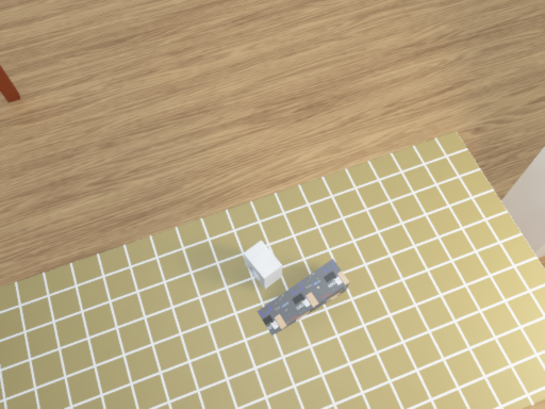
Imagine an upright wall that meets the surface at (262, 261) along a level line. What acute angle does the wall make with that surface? ~90 deg.
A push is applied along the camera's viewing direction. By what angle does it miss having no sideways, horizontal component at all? ~27 deg.
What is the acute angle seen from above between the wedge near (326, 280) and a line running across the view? ~31 deg.
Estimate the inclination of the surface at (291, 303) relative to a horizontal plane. ~17 deg.
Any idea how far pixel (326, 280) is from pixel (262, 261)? ~12 centimeters.
